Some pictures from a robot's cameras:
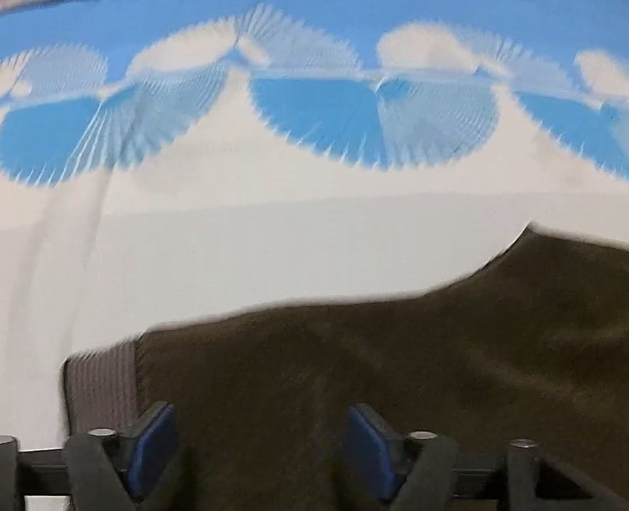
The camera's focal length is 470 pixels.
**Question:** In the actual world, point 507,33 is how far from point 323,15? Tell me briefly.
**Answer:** roughly 28.1 centimeters

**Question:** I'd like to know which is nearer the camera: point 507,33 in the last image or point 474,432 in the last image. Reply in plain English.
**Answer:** Point 474,432 in the last image, by the look of it.

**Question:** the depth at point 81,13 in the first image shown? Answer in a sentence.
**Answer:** The camera is 63.1 centimeters from point 81,13 in the first image shown.

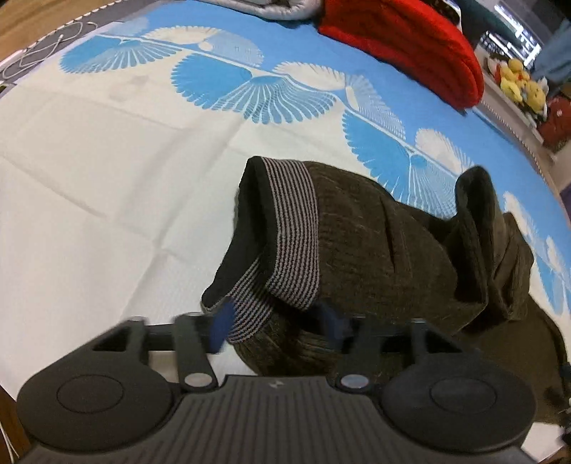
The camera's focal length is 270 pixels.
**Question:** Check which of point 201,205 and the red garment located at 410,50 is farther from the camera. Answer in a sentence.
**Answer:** The more distant is the red garment located at 410,50.

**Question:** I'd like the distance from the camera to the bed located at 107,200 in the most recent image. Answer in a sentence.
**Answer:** It's roughly 22.1 centimeters from the lens.

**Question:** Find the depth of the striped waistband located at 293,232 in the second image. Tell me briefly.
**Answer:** Approximately 19.1 centimeters.

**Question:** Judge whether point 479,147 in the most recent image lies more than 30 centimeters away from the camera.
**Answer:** Yes

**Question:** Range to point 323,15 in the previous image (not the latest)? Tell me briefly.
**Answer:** 59.3 centimeters.

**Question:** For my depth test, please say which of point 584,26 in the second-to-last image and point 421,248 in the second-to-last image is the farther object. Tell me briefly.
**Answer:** Farther: point 584,26 in the second-to-last image

